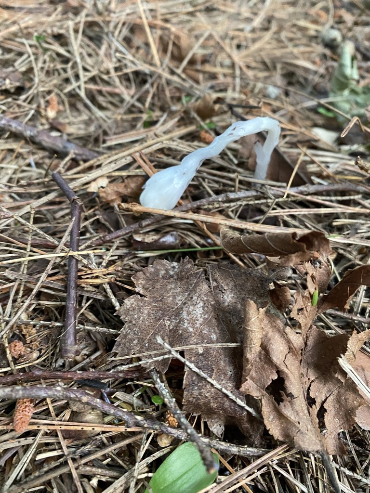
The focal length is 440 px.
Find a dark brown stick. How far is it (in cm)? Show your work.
Position in the image: (72, 273)
Endpoints: (57, 173), (72, 357)
Apparent size = sqrt((72 - 57)^2 + (357 - 173)^2) = 185 px
Real size: about 8.6 cm
Depth = focal length * real size / apparent size = 440 * 8.6 / 185 = 20.5 cm
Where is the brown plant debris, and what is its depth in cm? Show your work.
Position in the image: (22, 414)
Endpoints: (17, 432), (27, 398)
Apparent size = sqrt((27 - 17)^2 + (432 - 398)^2) = 35 px
Real size: about 1.4 cm
Depth = focal length * real size / apparent size = 440 * 1.4 / 35 = 17.6 cm
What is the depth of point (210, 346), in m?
0.19
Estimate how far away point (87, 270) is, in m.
0.21
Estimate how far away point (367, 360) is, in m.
0.20
